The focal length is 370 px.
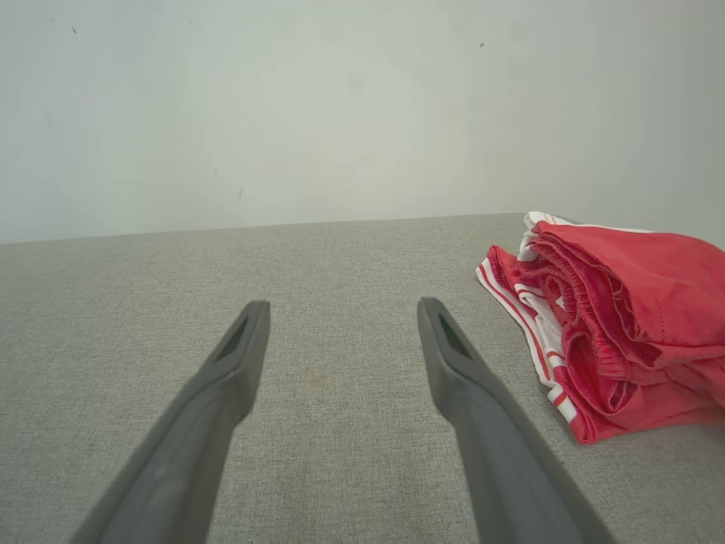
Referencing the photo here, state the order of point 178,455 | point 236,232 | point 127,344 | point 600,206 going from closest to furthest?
point 178,455
point 127,344
point 236,232
point 600,206

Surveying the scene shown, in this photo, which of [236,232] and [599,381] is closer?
[599,381]

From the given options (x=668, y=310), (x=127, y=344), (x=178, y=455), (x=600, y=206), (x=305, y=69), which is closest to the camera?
(x=178, y=455)

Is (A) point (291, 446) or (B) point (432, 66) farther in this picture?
(B) point (432, 66)

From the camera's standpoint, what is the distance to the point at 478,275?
33.1 cm

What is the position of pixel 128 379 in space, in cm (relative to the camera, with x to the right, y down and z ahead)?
(-15.4, 7.0, 23.2)

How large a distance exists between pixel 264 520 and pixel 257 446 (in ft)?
0.130

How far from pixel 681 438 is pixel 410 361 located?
0.161 m

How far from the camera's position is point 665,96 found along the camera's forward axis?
607 mm

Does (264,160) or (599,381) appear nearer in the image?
(599,381)

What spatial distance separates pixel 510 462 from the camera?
0.212 ft

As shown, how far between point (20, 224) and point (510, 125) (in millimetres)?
829

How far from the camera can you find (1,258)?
15.70 inches

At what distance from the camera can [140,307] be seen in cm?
29.7

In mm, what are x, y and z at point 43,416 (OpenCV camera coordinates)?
(-194, 87, 208)

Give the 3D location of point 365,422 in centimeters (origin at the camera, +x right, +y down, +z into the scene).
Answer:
(0.2, 8.7, 20.8)

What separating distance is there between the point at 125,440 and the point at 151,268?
0.204 metres

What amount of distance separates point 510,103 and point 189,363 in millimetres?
590

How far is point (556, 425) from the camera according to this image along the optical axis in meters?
0.206

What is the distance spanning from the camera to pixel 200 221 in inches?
24.94

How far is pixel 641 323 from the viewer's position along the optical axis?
179mm

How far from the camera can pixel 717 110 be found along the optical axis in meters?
0.624

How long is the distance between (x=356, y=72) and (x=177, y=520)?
0.603 meters
